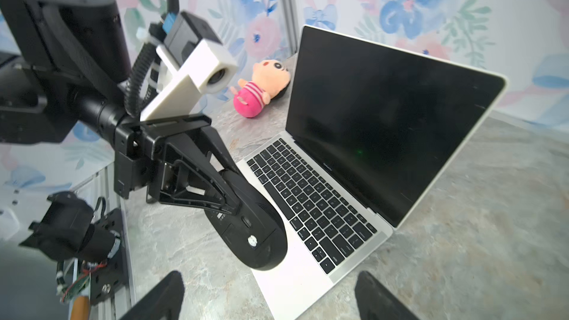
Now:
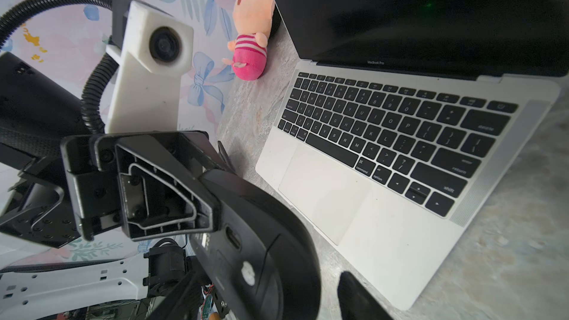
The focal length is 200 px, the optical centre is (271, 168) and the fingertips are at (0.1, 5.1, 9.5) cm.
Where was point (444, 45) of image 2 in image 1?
[361, 181]
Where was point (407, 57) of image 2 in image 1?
[342, 175]
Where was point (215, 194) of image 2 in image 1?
[238, 196]
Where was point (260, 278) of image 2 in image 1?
[260, 244]
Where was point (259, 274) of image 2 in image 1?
[260, 243]
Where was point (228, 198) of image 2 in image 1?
[247, 201]
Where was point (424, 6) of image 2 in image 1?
[357, 150]
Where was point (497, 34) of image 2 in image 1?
[381, 193]
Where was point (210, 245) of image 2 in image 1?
[224, 219]
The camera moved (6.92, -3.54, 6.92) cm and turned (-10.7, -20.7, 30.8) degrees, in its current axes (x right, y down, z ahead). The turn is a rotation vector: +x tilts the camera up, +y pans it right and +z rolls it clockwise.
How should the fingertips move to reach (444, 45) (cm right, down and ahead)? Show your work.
Match in image 1: (361, 181)
Lens distortion: small, but non-square pixels can throw off triangulation
Depth ≈ 18.7 cm
Right of the camera ≈ 16.3 cm
Down from the camera ≈ -10.7 cm
From the fingertips = (right, down, depth) - fingertips = (16.3, -10.7, 18.7) - (0.1, 5.1, 9.5) = (16.2, -15.8, 9.2) cm
Between the fingers? no
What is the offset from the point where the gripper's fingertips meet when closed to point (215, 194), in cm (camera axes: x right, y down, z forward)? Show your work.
Match in image 1: (238, 196)
Lens distortion: small
Without the rotation = (238, 196) rotated by (10.7, 20.7, -30.8) degrees = (317, 154)
Shift in x = 317 - 215 = 102 px
Pixels from centre = 317 - 271 = 46 px
Depth = (focal length × move right - pixels from centre × move ahead) / shift = (200 × 6.92 - 46 × 6.92) / 102 = (1384 - 318.32) / 102 = 1065.68 / 102 = 10.4 cm
Right of the camera ≈ -2.9 cm
Down from the camera ≈ 1.2 cm
From the fingertips = (right, down, depth) - fingertips = (-2.9, 1.2, 10.4) - (0.1, 5.1, 9.5) = (-3.0, -3.9, 0.9) cm
Between the fingers? no
